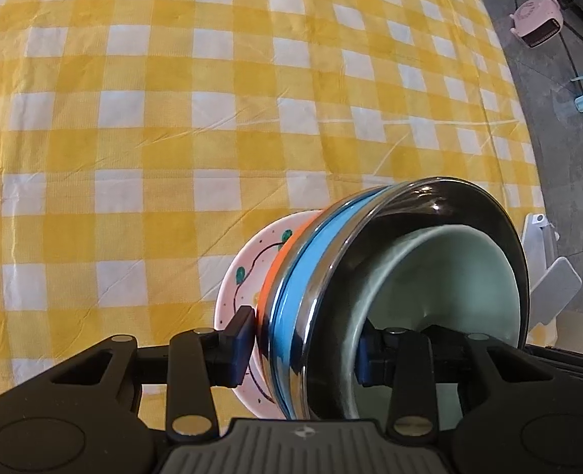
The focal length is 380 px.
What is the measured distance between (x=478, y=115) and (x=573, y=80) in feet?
6.013

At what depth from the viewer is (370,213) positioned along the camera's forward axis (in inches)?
4.88

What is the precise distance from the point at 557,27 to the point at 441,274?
5.392 ft

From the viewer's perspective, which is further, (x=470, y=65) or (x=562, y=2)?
(x=562, y=2)

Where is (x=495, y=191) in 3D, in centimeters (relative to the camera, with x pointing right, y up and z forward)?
(22.0, 4.8, 36.2)

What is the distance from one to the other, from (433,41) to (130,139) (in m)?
0.336

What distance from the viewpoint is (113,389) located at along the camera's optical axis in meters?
0.070

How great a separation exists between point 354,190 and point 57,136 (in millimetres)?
219

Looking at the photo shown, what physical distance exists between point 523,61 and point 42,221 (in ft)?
5.597

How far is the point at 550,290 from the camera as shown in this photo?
321 millimetres

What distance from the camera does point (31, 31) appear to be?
0.649 feet

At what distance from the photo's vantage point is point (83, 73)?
0.214 meters

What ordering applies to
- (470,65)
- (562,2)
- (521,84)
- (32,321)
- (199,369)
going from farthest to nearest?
(562,2)
(521,84)
(470,65)
(32,321)
(199,369)

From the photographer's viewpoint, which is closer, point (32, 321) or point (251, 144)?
point (32, 321)

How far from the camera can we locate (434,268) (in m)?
0.163

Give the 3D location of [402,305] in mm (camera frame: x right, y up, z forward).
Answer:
(52, -32, 169)

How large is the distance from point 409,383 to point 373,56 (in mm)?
318

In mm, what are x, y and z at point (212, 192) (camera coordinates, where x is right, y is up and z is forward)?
(-52, 29, 243)

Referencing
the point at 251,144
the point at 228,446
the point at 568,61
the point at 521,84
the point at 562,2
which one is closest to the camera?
the point at 228,446

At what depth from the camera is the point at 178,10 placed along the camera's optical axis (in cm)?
24.7

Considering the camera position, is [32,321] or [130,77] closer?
[32,321]

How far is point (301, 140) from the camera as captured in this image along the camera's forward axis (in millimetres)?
275

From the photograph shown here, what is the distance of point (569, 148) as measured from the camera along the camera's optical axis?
1.307 metres
